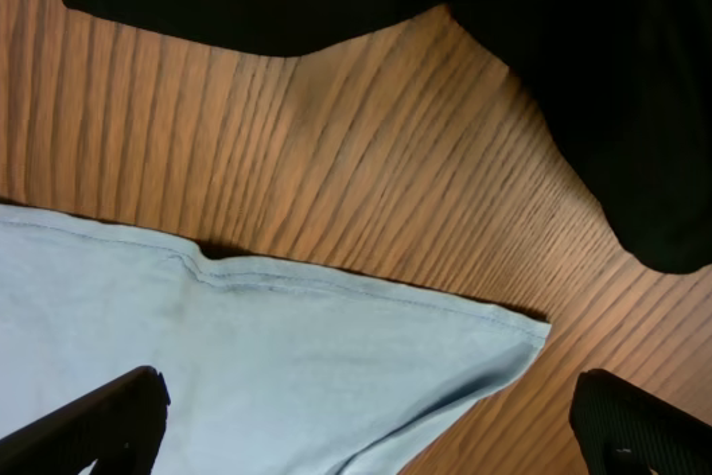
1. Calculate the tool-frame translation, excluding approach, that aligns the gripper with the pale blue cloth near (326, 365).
left 2.5 centimetres, down 10.3 centimetres
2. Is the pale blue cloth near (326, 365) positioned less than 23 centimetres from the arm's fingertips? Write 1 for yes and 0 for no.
1
